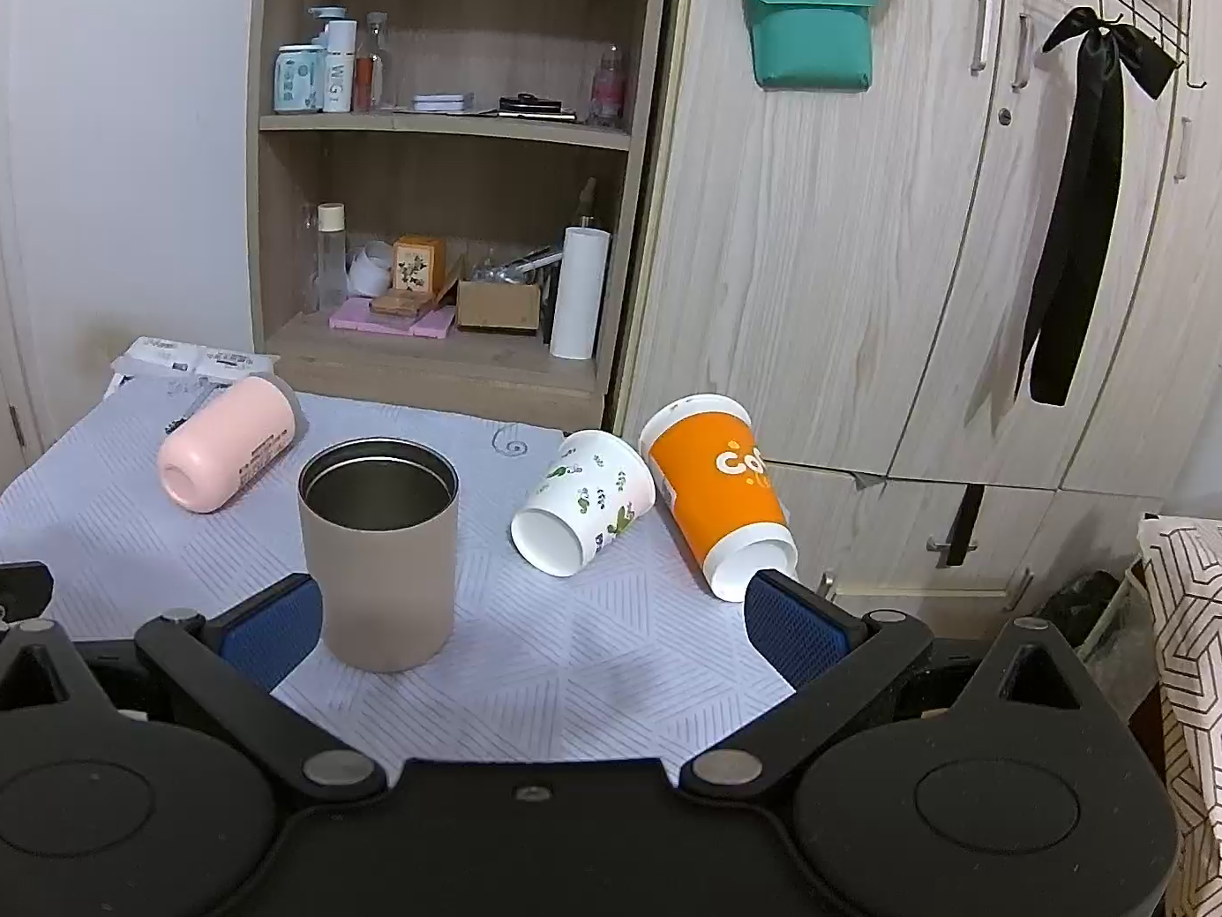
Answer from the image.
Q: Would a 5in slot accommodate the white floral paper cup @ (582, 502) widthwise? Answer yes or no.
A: yes
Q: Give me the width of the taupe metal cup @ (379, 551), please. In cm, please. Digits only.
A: 7.0
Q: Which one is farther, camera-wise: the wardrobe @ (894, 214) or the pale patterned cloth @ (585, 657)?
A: wardrobe
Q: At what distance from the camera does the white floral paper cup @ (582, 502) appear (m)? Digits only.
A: 0.383
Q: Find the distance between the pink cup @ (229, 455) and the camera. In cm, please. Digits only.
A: 39.6
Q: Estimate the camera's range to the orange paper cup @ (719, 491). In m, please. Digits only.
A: 0.399
